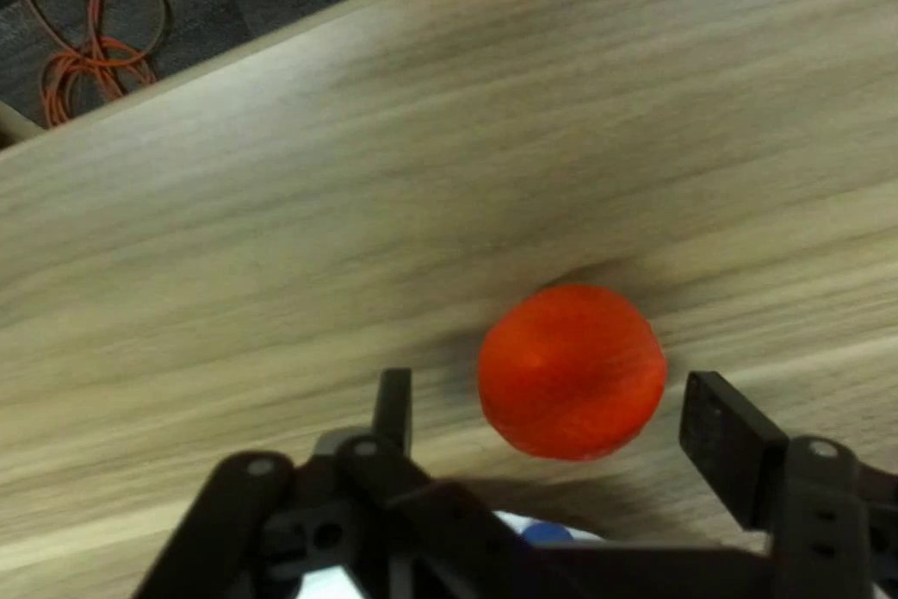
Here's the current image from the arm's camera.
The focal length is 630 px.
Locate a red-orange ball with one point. (572, 371)
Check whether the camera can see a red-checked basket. No
